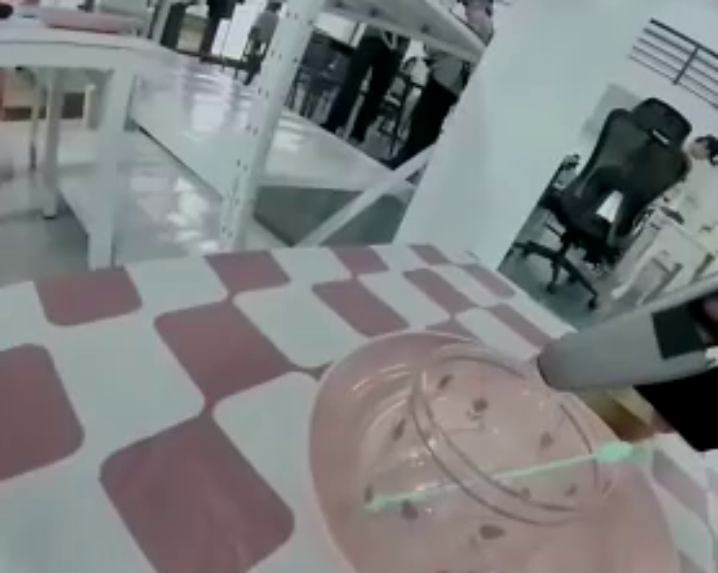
Query: Give the 3D distance separating the surface at x=584, y=349 and the surface at x=272, y=331. Roughly is fine.
Result: 21 centimetres
Query: Check whether the distance from the camera to the surface at x=300, y=138 exceeds 200 centimetres.
Result: no
Query: I'd like to know the distance between the surface at x=688, y=540 and the surface at x=533, y=259. Roughly is fine.
Result: 242 centimetres
Query: Let me know the depth of the surface at x=551, y=300. Roughly is fine.
Result: 197 centimetres
Query: What is the distance between the camera and the surface at x=584, y=349? Roughly is fine.
Result: 14 centimetres
